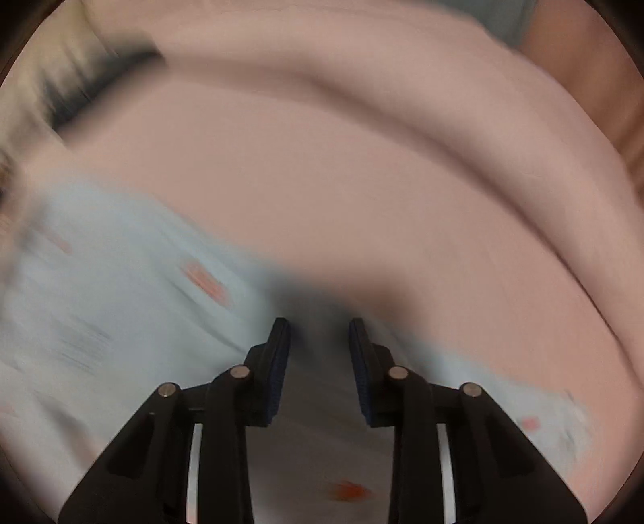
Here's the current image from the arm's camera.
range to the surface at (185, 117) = 20.5 centimeters.
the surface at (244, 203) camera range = 15.9 centimeters.
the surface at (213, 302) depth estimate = 12.9 centimeters.
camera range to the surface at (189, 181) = 16.6 centimeters.
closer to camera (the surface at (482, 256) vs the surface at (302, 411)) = The surface at (302, 411).
